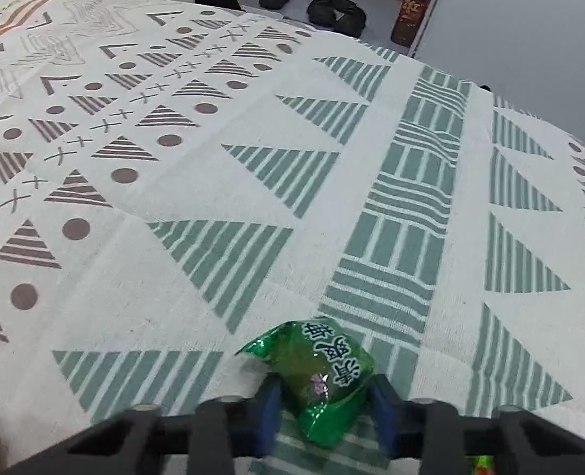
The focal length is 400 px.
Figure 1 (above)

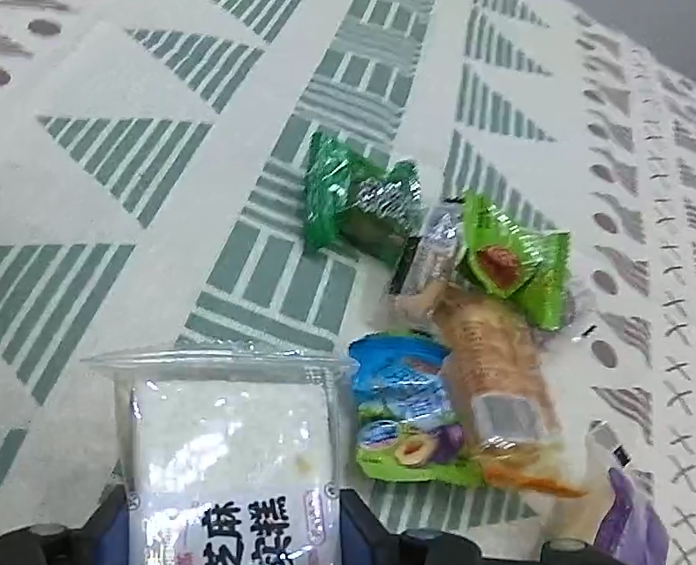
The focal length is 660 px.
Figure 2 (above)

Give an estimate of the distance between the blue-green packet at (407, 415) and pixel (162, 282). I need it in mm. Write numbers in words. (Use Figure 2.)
ninety-nine millimetres
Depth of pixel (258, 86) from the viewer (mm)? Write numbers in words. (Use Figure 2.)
three hundred nineteen millimetres
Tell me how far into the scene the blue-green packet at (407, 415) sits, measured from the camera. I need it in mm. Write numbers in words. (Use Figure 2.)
two hundred fourteen millimetres
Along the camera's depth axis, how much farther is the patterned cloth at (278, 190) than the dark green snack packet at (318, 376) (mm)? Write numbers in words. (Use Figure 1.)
one hundred three millimetres
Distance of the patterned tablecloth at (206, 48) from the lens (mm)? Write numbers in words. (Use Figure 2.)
three hundred twenty-four millimetres
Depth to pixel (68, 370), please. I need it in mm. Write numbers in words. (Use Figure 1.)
one hundred forty-two millimetres
